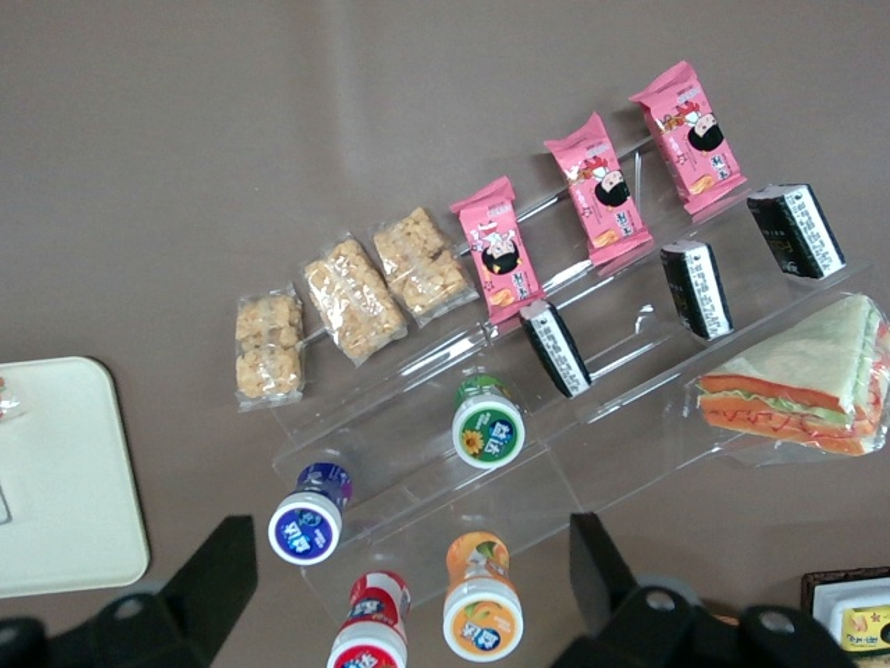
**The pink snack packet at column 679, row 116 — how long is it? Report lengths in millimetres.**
120 millimeters.

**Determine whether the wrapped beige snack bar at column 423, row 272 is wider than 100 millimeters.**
No.

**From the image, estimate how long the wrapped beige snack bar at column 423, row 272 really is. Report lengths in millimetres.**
100 millimeters.

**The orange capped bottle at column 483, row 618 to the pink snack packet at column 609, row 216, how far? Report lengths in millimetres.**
341 millimeters.

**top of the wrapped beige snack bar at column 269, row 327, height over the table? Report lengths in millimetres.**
57 millimeters.

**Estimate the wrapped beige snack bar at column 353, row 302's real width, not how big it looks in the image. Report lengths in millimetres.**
73 millimeters.

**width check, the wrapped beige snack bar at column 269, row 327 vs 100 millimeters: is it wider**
No.

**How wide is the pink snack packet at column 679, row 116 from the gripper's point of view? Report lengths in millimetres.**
53 millimeters.

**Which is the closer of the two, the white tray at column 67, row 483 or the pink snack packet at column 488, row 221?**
The pink snack packet.

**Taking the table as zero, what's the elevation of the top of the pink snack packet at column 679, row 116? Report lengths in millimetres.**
65 millimeters.

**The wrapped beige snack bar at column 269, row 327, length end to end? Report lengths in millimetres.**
112 millimeters.

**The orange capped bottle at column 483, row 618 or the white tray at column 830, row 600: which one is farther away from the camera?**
The white tray.

